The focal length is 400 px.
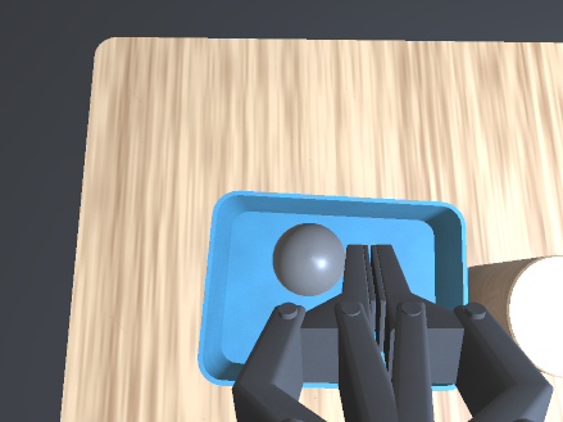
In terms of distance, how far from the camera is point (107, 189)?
0.275m

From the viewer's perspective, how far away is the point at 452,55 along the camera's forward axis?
28.2 centimetres

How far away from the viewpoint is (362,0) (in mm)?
296

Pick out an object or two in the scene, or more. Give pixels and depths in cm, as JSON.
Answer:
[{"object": "ball", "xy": [308, 259], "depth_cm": 21.4}, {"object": "cylinder", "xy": [552, 312], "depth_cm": 16.6}, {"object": "tray", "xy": [355, 221], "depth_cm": 25.9}]

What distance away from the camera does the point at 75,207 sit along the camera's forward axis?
27.6cm

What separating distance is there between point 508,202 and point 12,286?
1.067 ft

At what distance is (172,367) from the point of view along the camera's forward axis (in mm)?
251

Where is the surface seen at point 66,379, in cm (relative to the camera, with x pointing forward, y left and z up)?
(25.4, 12.5, -9.9)

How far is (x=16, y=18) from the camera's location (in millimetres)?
305

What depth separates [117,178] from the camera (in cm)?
27.6

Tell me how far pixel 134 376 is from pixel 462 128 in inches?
10.55

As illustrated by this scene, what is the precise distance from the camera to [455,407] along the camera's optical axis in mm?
237

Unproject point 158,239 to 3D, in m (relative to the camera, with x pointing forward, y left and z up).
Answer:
(0.267, 0.077, -0.018)
